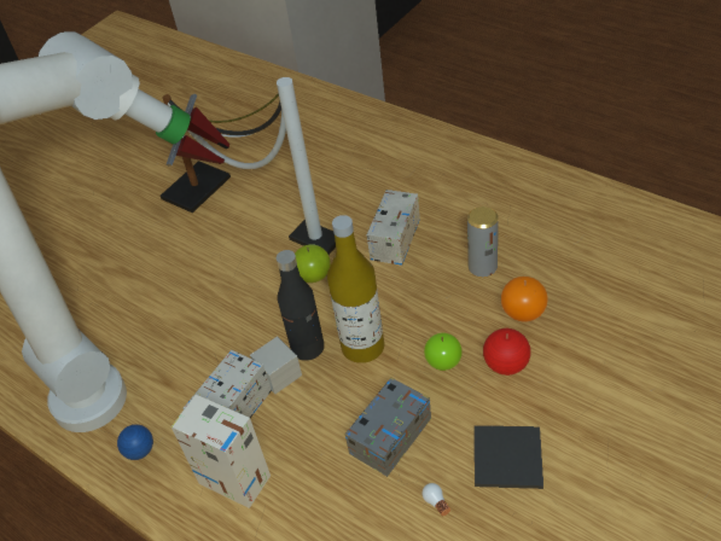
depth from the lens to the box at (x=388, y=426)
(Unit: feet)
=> It's 4.3 ft away.
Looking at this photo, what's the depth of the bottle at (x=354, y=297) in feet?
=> I'd estimate 4.4 ft.
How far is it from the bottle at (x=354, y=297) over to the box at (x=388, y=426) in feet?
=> approx 0.7 ft
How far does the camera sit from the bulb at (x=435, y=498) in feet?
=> The bulb at (x=435, y=498) sits about 4.1 ft away.
